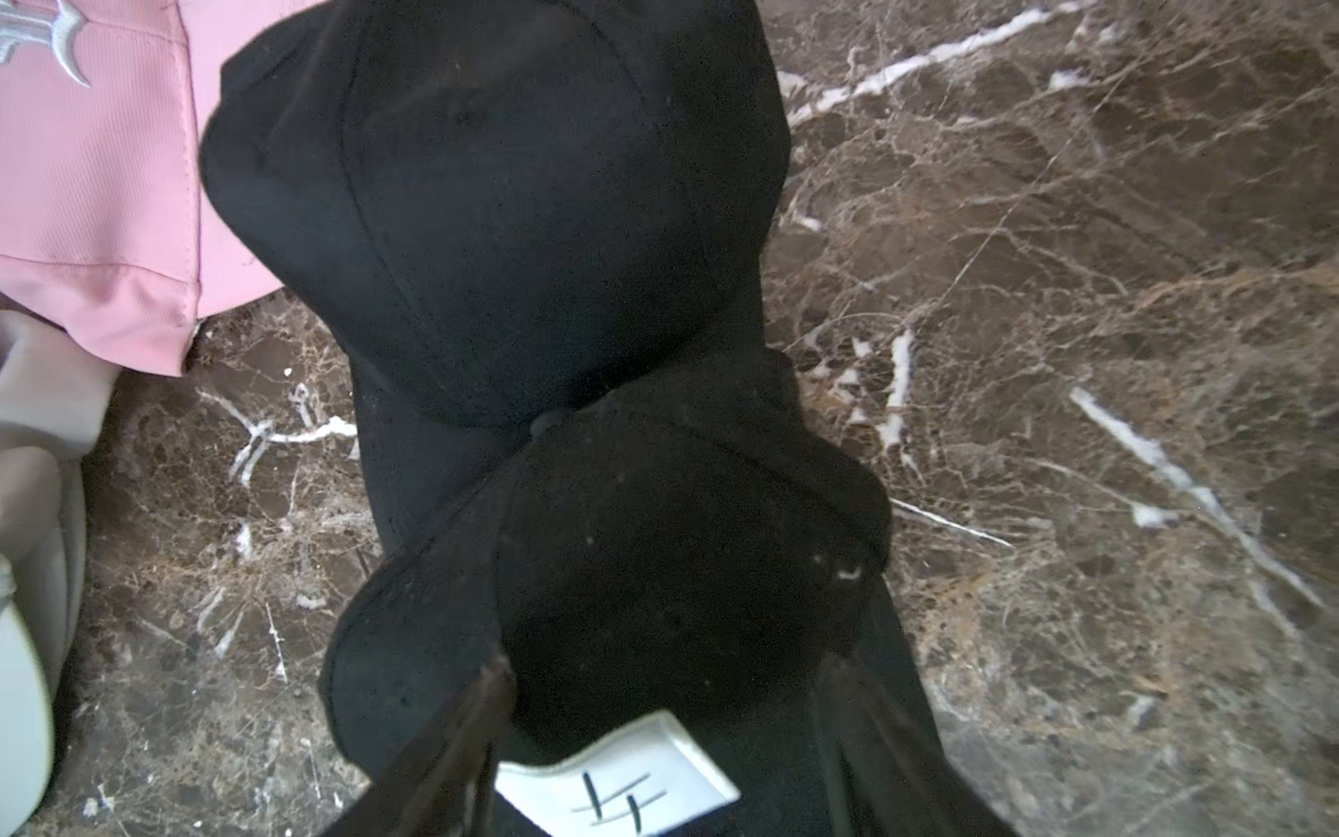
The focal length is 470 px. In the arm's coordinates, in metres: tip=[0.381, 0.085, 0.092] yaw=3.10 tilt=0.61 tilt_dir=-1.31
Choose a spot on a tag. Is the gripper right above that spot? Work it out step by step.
Tag: pixel (616, 783)
Where the gripper would land: (715, 589)
Error right in the image ≈ -0.013 m
Error up in the image ≈ -0.023 m
Image right, in the arm's axes = (cos(yaw), sin(yaw)) = (cos(3.10), sin(3.10)) = (-0.999, 0.042)
Image up, in the arm's axes = (-sin(yaw), cos(yaw)) = (-0.042, -0.999)
Move = error right × image right + error up × image up = -0.013 × (-0.999, 0.042) + (-0.023) × (-0.042, -0.999) = (0.014, 0.022) m
Target = tip + move = (0.381, 0.085) + (0.014, 0.022) = (0.395, 0.107) m
Length of the move = √(0.014² + 0.022²) = 0.026 m
Lined up (within 0.02 m)? 0.026 ≥ 0.02, so no
